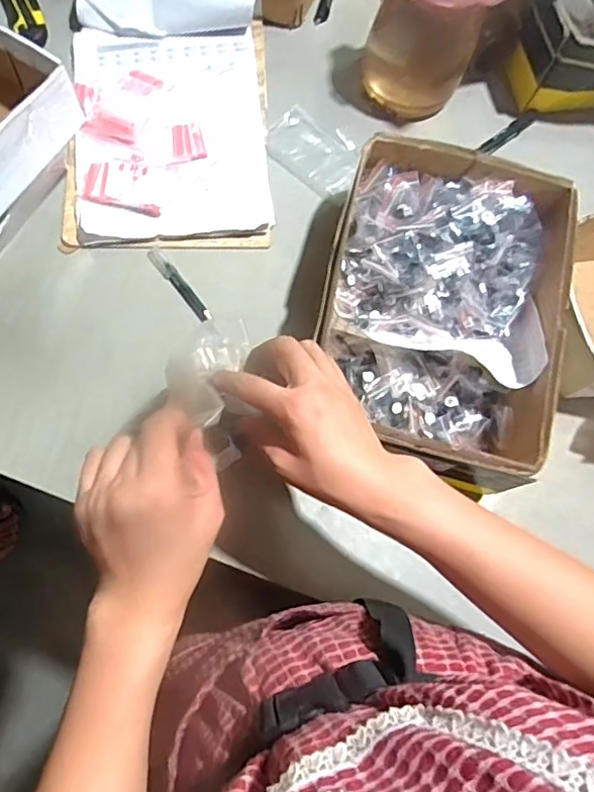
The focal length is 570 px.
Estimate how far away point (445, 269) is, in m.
0.503
